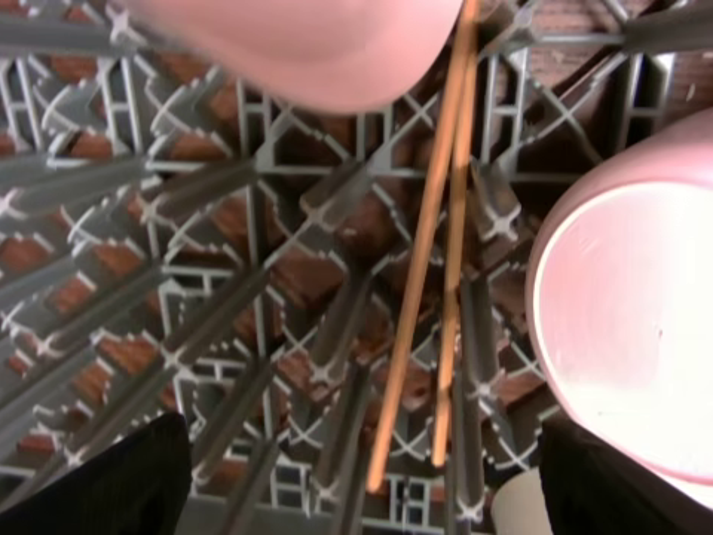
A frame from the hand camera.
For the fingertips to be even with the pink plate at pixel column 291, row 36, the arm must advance 30 mm.
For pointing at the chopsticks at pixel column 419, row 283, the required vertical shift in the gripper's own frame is down.
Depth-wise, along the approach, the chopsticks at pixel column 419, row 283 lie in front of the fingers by 112 mm.
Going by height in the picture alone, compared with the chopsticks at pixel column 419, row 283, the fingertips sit lower.
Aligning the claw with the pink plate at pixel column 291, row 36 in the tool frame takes 13 mm left and 72 mm up.
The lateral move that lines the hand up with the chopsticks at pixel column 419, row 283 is 23 mm right.
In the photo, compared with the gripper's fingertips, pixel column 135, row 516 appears lower.
